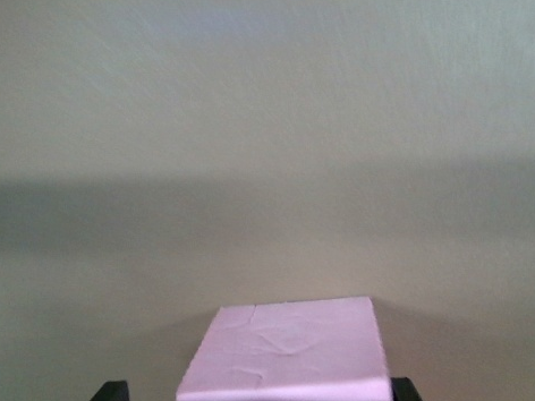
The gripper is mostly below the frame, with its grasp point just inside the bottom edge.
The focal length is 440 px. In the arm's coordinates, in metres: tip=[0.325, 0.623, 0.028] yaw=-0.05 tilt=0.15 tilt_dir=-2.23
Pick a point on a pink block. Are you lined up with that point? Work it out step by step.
Pink block: at (285, 395)
Where the gripper would land: (260, 384)
Error right in the picture ~ 0.012 m
Error up in the picture ~ 0.016 m (as if seen from straight overhead; perspective puts the point's pixel below the landing spot)
Picture right, in the arm's axes = (cos(yaw), sin(yaw)) = (cos(-0.05), sin(-0.05)) = (0.999, -0.050)
Picture up, in the arm's axes = (-sin(yaw), cos(yaw)) = (0.050, 0.999)
Move = error right * picture right + error up * picture up = 0.012 * (0.999, -0.050) + 0.016 * (0.050, 0.999) = (0.013, 0.015) m
Target = tip + move = (0.325, 0.623) + (0.013, 0.015) = (0.338, 0.638) m
Length of the move = sqrt(0.013**2 + 0.015**2) = 0.01985 m
Lined up (within 0.02 m)? 0.01985 < 0.02, so yes
